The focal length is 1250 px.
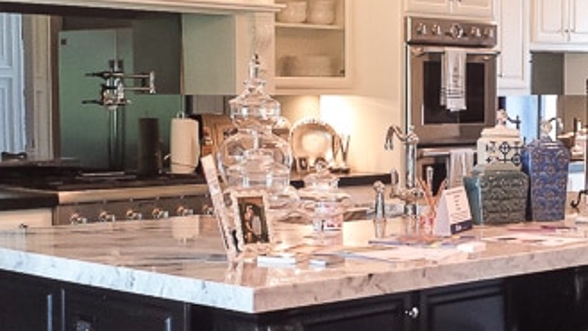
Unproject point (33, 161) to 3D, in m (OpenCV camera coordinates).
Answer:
(-1.21, -0.02, 5.97)

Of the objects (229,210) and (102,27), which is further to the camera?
(102,27)

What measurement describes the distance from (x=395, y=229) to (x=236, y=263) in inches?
34.8

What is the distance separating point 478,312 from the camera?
3.63 metres

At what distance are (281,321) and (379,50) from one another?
3.98 meters

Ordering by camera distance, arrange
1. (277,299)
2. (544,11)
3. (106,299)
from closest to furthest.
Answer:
(277,299) < (106,299) < (544,11)

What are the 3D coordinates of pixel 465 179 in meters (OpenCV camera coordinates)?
(0.56, 0.05, 4.03)

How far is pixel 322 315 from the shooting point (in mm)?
3202

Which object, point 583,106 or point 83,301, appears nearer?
point 83,301

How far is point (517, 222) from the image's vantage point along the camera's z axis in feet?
13.1

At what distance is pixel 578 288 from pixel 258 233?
1100 millimetres

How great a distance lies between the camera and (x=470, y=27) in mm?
6946

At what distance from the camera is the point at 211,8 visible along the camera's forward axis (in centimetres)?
593

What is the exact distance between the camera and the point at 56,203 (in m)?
5.25

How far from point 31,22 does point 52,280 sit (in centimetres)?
265

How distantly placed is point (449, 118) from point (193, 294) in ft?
14.0

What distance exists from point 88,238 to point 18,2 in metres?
2.29

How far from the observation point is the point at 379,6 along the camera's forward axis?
264 inches

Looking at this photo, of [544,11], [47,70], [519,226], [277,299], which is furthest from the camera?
[544,11]

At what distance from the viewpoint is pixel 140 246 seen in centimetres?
343

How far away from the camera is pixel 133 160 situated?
6237mm

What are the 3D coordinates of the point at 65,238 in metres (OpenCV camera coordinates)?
(-0.64, 0.21, 3.59)

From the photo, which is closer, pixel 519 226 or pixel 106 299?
pixel 106 299
